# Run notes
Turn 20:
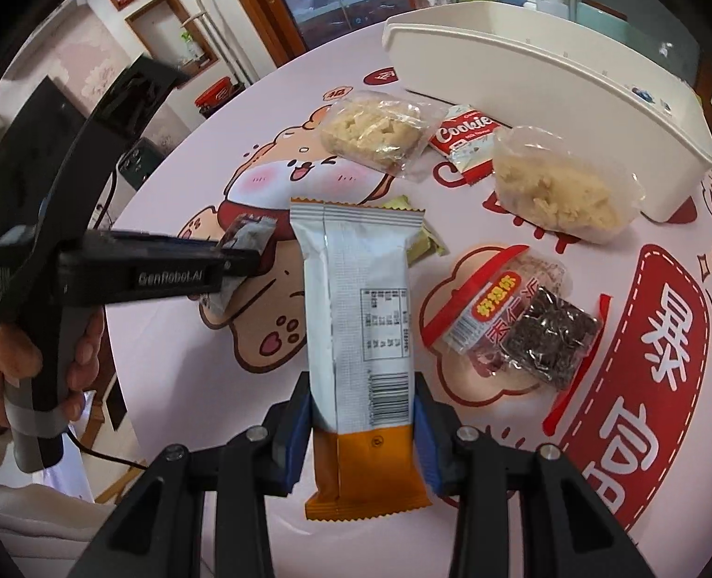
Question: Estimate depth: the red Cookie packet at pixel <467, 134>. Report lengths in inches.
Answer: About 7 inches.

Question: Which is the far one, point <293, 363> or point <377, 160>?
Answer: Point <377, 160>.

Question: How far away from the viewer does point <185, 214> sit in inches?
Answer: About 11 inches.

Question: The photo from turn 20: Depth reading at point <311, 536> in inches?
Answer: About 4 inches.

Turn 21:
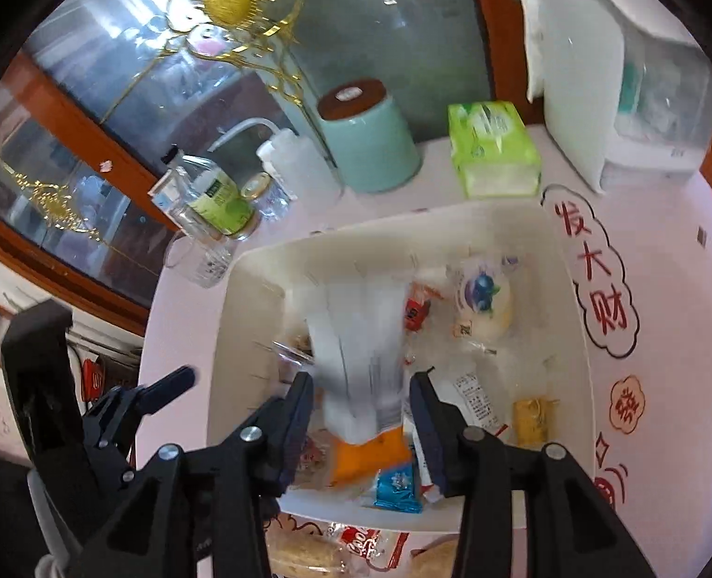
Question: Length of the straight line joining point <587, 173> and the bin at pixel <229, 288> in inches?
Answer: About 18 inches.

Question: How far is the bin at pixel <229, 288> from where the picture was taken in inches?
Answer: About 11 inches.

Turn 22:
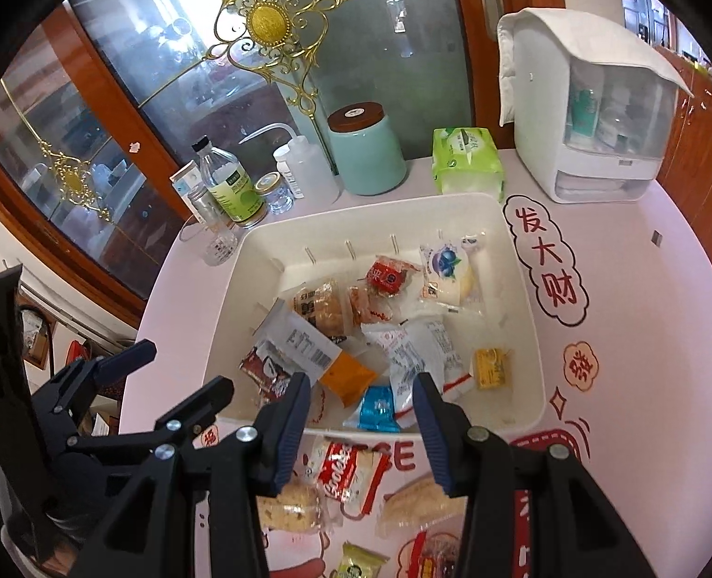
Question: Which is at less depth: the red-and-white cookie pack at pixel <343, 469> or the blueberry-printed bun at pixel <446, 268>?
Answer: The red-and-white cookie pack.

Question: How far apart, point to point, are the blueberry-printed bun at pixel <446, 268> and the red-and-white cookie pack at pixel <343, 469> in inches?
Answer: About 9 inches.

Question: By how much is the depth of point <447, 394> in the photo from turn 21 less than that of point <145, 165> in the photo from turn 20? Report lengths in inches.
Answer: 34 inches.

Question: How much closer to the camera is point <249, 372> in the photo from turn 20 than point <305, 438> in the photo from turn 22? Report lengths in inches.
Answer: 5 inches.

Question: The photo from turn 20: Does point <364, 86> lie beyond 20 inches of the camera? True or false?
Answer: False.

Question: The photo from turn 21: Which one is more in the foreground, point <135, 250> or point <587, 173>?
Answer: Point <587, 173>.

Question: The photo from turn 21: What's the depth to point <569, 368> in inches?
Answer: About 6 inches.

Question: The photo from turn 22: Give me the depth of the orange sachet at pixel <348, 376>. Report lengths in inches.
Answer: About 11 inches.

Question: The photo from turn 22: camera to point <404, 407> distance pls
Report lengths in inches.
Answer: About 9 inches.

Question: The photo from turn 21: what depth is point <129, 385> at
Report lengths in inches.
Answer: About 39 inches.

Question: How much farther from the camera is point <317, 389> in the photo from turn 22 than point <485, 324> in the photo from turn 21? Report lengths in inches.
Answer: 3 inches.

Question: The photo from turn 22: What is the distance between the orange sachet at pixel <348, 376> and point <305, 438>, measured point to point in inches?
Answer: About 4 inches.

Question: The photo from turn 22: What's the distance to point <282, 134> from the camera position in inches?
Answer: About 18 inches.

